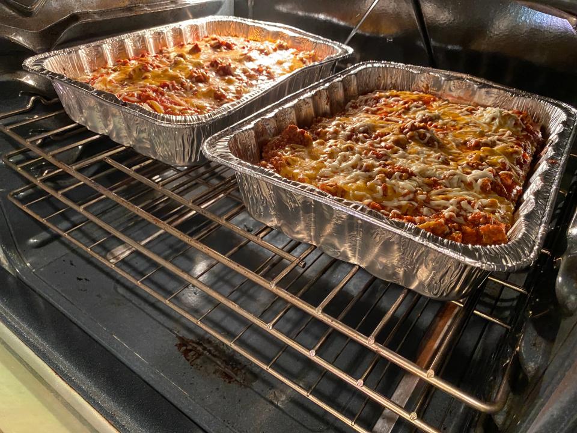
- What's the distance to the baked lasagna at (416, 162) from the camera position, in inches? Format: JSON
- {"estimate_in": 22.5}
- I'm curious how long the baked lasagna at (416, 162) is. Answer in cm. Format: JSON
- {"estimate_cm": 24.6}
